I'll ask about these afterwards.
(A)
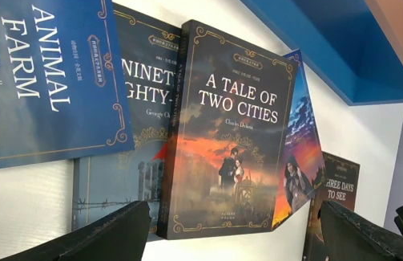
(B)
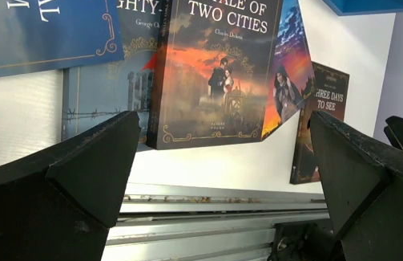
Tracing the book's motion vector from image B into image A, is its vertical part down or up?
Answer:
down
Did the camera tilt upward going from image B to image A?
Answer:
yes
